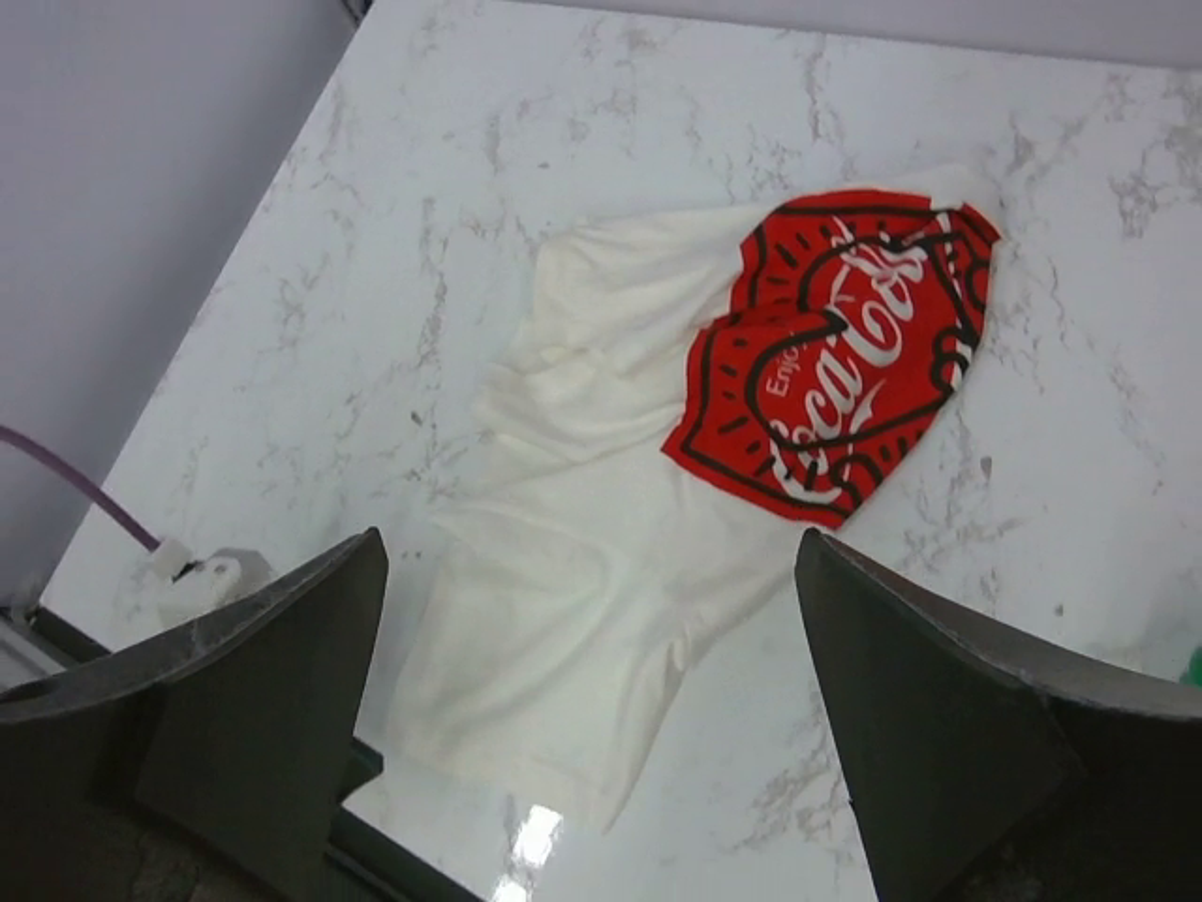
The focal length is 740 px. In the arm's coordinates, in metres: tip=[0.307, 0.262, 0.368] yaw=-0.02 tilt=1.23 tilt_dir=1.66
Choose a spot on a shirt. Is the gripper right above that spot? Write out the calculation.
Shirt: at (583, 544)
Spot straight below the gripper: (753, 664)
Offset right in the image ~ -0.114 m
Offset up in the image ~ 0.087 m
Image right, in the arm's axes = (cos(yaw), sin(yaw)) = (cos(-0.02), sin(-0.02)) = (1.000, -0.020)
Image up, in the arm's axes = (-sin(yaw), cos(yaw)) = (0.020, 1.000)
Move = offset right * image right + offset up * image up = -0.114 * (1.000, -0.020) + 0.087 * (0.020, 1.000) = (-0.112, 0.089) m
New position = tip + move = (0.307, 0.262) + (-0.112, 0.089) = (0.195, 0.351) m
Length of the move = sqrt((-0.112)**2 + 0.089**2) = 0.143 m
Lined up (within 0.02 m)? 0.143 >= 0.02, so no
